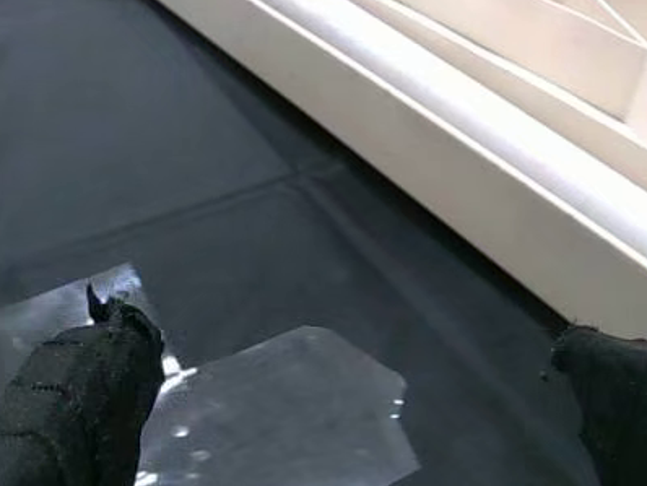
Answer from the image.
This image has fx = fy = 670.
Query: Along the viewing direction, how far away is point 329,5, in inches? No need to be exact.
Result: approximately 12 in
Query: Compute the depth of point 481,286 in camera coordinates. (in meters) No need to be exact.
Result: approximately 0.22 m
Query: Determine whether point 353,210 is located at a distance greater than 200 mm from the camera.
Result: yep
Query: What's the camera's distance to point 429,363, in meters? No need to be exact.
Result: approximately 0.20 m
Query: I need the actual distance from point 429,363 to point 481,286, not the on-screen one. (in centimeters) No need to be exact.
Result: approximately 4 cm
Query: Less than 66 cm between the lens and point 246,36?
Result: yep
